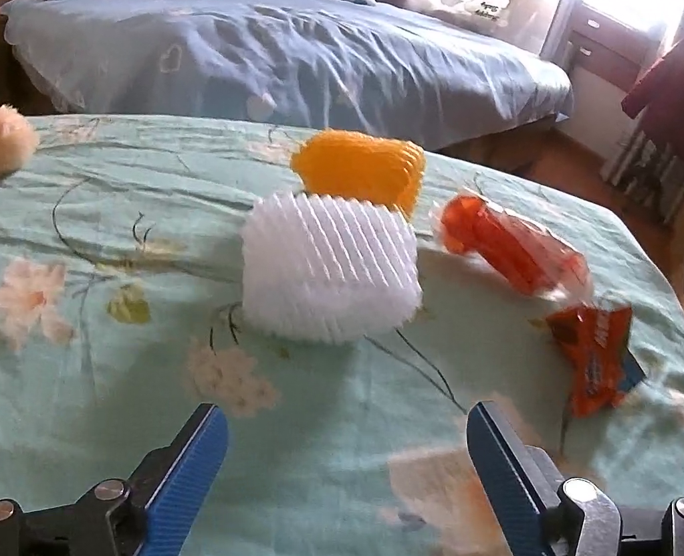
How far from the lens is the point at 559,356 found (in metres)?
0.217

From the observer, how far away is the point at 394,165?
238 millimetres

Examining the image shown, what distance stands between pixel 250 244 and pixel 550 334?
0.599 ft

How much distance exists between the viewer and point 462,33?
1472 mm

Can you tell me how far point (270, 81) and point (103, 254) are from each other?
32.2 centimetres

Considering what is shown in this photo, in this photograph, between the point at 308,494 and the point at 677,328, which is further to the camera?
the point at 677,328

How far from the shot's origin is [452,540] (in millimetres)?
131

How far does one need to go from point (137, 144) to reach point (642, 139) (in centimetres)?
249.8

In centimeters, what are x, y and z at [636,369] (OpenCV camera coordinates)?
(17.9, 5.3, 20.0)

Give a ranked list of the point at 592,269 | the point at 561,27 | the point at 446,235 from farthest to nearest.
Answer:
the point at 561,27, the point at 592,269, the point at 446,235

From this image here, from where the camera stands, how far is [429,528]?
0.439 ft

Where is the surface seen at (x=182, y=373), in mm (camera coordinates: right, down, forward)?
(-68, 40, 163)

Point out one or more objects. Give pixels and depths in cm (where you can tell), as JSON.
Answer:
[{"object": "orange snack packet", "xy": [594, 360], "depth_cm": 18.5}, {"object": "blue sheet", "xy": [283, 43], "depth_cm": 46.5}, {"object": "white foam fruit net", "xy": [331, 268]}, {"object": "crumpled clear-and-red plastic wrapper", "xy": [510, 250]}, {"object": "green flowered bedspread", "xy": [29, 397], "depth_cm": 13.3}, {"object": "orange foam net", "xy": [363, 166]}]

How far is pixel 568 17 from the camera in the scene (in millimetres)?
1379

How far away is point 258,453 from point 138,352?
0.230 ft

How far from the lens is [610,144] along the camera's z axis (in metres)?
2.097

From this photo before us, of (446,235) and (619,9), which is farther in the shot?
(619,9)

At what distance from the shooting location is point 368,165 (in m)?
0.239
